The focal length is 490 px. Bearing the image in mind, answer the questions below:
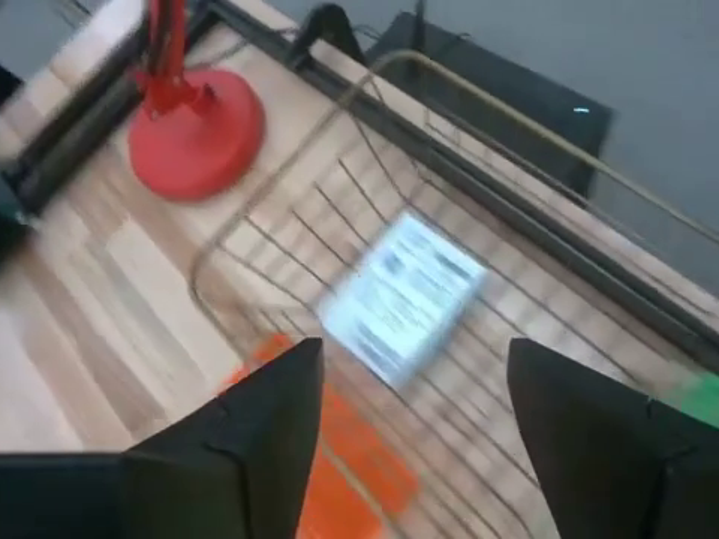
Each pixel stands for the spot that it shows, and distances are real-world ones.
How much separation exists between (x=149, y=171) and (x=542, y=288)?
0.389 metres

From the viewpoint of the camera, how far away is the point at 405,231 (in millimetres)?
395

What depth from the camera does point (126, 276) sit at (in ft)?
1.613

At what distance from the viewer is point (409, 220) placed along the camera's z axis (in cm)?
39.7

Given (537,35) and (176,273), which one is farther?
(537,35)

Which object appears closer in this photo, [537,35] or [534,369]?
[534,369]

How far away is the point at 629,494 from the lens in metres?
0.064

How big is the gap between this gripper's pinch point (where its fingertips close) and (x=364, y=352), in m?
0.273

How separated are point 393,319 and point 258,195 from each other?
177 mm

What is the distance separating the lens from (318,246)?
0.438m

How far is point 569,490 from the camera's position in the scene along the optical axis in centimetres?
8.0

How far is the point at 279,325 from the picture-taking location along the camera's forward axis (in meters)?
0.426

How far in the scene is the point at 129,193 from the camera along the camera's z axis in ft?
1.710

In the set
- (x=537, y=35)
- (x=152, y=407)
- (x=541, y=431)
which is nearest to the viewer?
(x=541, y=431)

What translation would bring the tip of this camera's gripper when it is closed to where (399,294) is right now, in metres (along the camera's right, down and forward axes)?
(0.018, 0.000, 0.272)

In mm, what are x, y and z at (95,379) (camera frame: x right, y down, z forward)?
(-253, 105, 467)

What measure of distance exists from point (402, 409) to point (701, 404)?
196 mm

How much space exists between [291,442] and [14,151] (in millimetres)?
659

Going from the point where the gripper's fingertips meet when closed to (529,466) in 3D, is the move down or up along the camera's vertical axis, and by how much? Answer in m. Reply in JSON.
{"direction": "down", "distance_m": 0.120}

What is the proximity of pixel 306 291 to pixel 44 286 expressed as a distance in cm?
30.2

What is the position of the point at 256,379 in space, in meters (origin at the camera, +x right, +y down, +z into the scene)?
(-0.018, 0.019, 0.084)

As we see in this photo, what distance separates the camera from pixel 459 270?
1.220 feet

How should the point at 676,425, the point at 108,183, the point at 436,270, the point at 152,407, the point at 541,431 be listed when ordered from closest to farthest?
the point at 676,425 < the point at 541,431 < the point at 436,270 < the point at 152,407 < the point at 108,183

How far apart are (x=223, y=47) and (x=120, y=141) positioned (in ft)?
0.513

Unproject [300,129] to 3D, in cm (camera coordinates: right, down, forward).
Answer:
(-5.8, -13.8, 48.0)

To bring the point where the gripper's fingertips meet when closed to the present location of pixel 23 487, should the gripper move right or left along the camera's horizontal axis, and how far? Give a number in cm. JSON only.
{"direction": "left", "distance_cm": 3.8}

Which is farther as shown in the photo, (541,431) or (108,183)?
(108,183)
